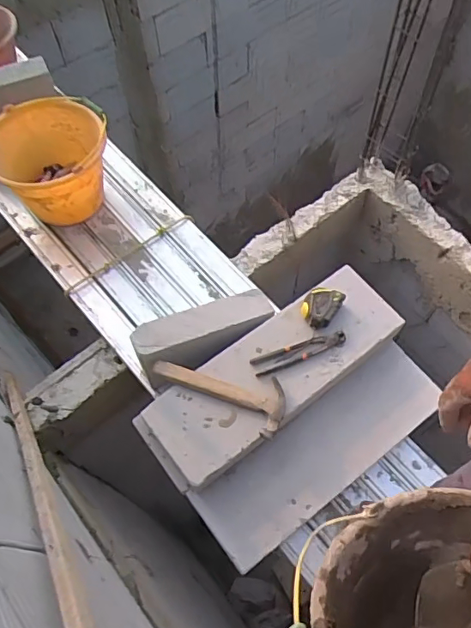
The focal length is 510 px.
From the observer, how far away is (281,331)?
3.617 feet

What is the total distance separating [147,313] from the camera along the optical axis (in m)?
1.292

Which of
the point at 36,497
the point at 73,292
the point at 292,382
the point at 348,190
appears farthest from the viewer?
the point at 348,190

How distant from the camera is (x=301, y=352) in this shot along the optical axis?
1.079m

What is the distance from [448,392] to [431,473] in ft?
2.159

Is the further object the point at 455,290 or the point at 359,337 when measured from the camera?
the point at 455,290

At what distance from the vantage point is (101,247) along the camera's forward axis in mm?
1394

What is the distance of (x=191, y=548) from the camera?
2.455 metres

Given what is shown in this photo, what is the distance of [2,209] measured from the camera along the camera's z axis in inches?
58.68

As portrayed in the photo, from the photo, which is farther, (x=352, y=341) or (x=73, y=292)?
(x=73, y=292)

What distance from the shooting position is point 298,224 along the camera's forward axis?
57.61 inches

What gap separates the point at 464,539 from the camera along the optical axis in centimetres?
60.7

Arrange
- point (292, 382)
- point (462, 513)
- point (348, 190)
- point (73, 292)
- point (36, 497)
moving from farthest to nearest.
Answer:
1. point (348, 190)
2. point (73, 292)
3. point (292, 382)
4. point (36, 497)
5. point (462, 513)

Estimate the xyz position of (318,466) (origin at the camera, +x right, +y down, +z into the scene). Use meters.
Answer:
(0.178, 0.325, 1.061)

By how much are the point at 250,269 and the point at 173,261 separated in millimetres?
208

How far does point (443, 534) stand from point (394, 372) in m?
0.545

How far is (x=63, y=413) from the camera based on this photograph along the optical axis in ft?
3.971

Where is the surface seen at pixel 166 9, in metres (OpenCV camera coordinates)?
(-0.327, -1.465, 2.533)

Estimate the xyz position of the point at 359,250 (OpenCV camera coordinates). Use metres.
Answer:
(0.401, -0.206, 1.639)

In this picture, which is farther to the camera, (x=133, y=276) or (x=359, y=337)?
(x=133, y=276)

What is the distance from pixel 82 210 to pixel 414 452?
1.045 metres

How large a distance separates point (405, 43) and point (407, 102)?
246mm

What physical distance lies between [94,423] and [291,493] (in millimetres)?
548
